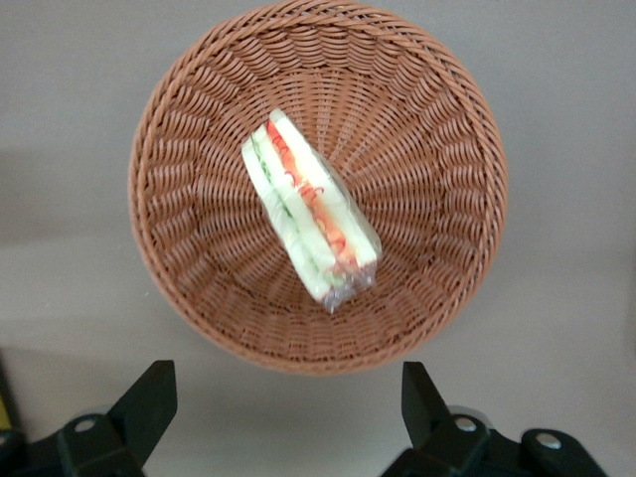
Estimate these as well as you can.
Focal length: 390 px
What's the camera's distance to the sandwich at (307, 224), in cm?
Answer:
About 25 centimetres.
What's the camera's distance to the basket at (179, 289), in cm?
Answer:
About 32 centimetres.
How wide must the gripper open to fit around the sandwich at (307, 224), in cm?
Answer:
About 5 centimetres.
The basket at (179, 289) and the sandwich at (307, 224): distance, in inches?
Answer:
About 6 inches.
